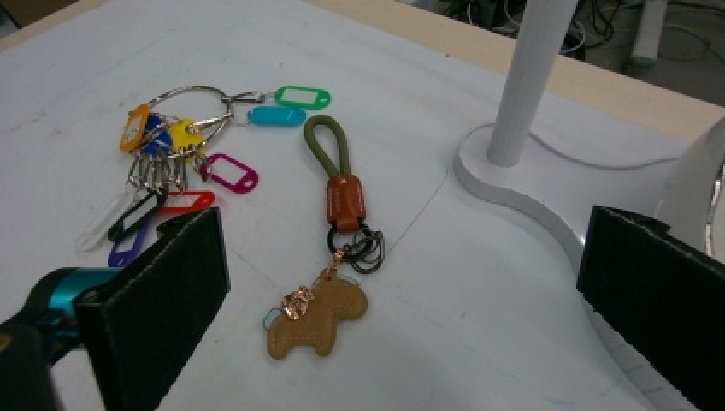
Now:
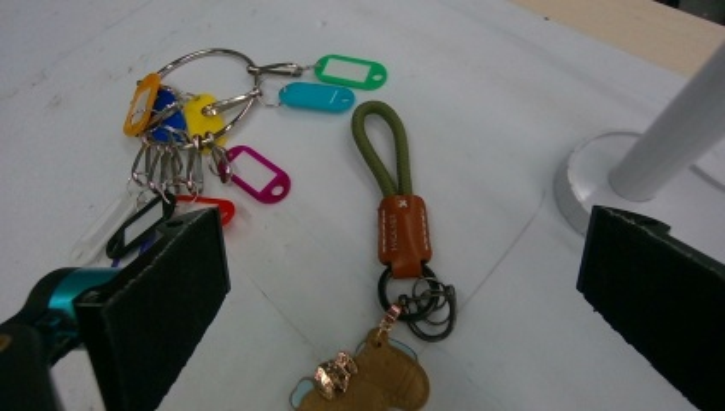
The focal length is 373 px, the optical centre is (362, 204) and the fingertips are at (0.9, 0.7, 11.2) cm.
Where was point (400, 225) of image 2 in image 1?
[342, 195]
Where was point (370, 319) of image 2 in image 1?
[322, 264]
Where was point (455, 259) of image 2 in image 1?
[384, 218]
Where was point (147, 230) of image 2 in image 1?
[144, 216]
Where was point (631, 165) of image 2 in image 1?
[497, 141]
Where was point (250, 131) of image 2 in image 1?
[225, 142]
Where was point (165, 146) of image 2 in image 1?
[155, 157]
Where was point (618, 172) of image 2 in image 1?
[492, 148]
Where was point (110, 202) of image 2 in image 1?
[109, 202]
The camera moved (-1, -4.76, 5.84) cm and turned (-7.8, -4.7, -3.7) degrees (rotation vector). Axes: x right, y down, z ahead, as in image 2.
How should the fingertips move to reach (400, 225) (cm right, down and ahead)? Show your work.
In image 1: (342, 195)
Lens distortion: small
Corrected for the turn = (342, 195) rotated by (7.8, 4.7, 3.7) degrees = (375, 143)
Parallax in y = 143 - 225 = -82 px
Pixels from centre = 143 - 204 = -61 px
Depth = (focal length * move down - pixels from centre * move ahead) / parallax = (373 * (-4.76) - (-61) * 5.84) / (-82) = (-1775.48 - (-356.24)) / (-82) = -1419.24 / (-82) = 17.3 cm
Right of the camera = (x - centre x) * depth / focal length = (400 - 362) * 17.3 / 373 = 1.8 cm
Down from the camera = (y - centre y) * depth / focal length = (225 - 204) * 17.3 / 373 = 1.0 cm
Offset = (right, down, depth) - fingertips = (1.8, 1.0, 17.3) - (0.9, 0.7, 11.2) = (0.9, 0.3, 6.1) cm
If I closed now, would that point be between the fingertips? no
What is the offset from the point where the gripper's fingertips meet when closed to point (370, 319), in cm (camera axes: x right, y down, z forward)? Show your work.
In image 1: (322, 264)
Lens distortion: small
Corrected for the turn = (322, 264) rotated by (7.8, 4.7, 3.7) degrees = (351, 211)
Parallax in y = 211 - 319 = -108 px
Pixels from centre = 211 - 204 = 7 px
Depth = (focal length * move down - pixels from centre * move ahead) / parallax = (373 * (-4.76) - 7 * 5.84) / (-108) = (-1775.48 - 40.88) / (-108) = -1816.36 / (-108) = 16.8 cm
Right of the camera = (x - centre x) * depth / focal length = (370 - 362) * 16.8 / 373 = 0.4 cm
Down from the camera = (y - centre y) * depth / focal length = (319 - 204) * 16.8 / 373 = 5.2 cm
Offset = (right, down, depth) - fingertips = (0.4, 5.2, 16.8) - (0.9, 0.7, 11.2) = (-0.5, 4.5, 5.6) cm
If I closed now, would that point be between the fingertips? no
